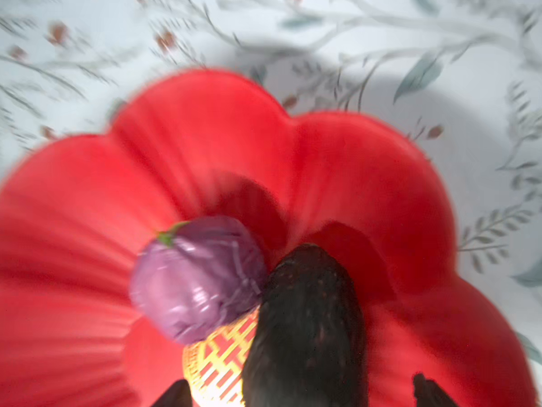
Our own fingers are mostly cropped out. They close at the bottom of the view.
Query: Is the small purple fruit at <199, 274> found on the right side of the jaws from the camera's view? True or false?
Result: False
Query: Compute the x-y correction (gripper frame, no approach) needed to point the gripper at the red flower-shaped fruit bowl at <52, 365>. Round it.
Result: Left: 5 inches / down: 2 inches
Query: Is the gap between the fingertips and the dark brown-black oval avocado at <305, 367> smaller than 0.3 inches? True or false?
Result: False
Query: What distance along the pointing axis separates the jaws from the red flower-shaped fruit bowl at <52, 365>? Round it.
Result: 2 inches
